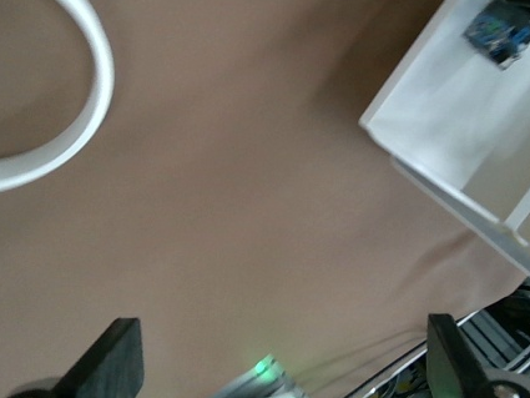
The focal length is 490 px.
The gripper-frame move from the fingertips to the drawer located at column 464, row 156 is 14.7 cm to the right, 2.5 cm up and 29.2 cm forward.
